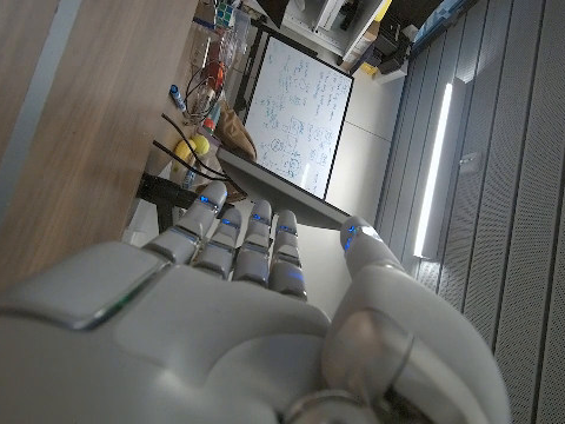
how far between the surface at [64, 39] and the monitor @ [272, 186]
About 39.4 cm.

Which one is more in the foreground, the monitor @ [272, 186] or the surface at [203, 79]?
The monitor @ [272, 186].

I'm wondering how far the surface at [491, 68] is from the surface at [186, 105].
About 197.8 cm.

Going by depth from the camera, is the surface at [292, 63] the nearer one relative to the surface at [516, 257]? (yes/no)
No.

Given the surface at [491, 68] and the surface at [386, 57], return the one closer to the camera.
The surface at [491, 68].

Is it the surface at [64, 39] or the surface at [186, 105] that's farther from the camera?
The surface at [186, 105].

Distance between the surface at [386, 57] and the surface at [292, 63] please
About 88.8 cm.

